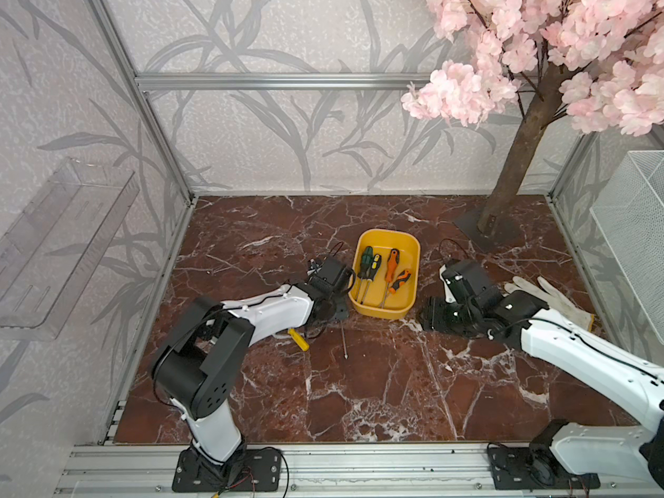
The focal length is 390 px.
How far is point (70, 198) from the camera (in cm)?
77.9
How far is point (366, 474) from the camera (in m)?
0.76
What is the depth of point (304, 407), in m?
0.83
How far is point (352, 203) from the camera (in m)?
1.21
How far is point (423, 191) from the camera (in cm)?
127.3
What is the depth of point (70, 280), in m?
0.60
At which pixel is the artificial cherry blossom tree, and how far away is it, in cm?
(637, 22), 56.5 cm
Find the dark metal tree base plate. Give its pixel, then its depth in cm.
(511, 235), 112.6 cm
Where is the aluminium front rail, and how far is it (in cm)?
(89, 469), 76.3 cm
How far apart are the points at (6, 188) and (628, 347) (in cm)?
133.3
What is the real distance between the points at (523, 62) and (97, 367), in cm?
105.8
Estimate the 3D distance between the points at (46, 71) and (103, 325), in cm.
53.6
